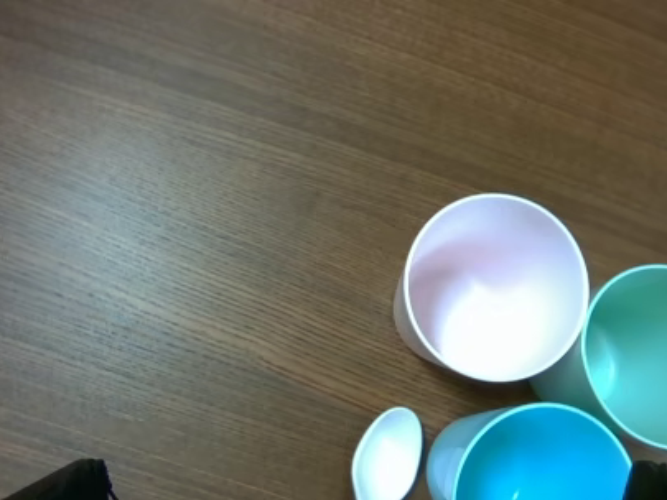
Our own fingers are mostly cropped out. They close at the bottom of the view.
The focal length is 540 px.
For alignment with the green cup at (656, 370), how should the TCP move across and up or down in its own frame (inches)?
To line the gripper up with the green cup at (656, 370) in its own frame, it should move 5.6in right and 3.0in down.
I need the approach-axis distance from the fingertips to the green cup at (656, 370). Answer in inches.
The green cup at (656, 370) lies ahead of the gripper tips, along the gripper axis, by 6.0in.
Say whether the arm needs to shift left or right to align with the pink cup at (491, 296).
To bring the tool in line with the pink cup at (491, 296), nudge it right.
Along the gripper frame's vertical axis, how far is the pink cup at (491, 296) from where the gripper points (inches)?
The up/down move of the end effector in its own frame that lines it up with the pink cup at (491, 296) is 2.2in down.
